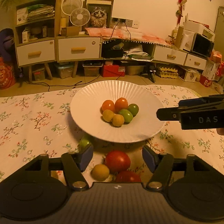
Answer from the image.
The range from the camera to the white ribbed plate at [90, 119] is 0.26 m.
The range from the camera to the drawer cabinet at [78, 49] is 0.98 m.
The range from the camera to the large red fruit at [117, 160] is 0.19 m.
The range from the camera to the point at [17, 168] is 0.17 m.
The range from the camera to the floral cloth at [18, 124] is 0.25 m.
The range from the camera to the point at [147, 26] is 1.20 m.
